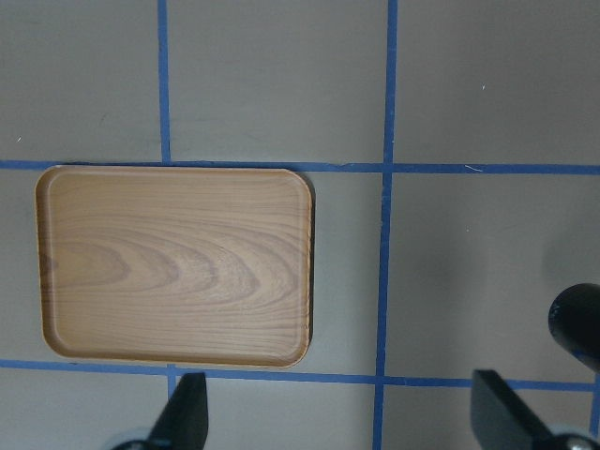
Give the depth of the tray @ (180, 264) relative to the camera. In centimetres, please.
49.6 centimetres
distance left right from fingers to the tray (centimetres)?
15.4 centimetres to the left
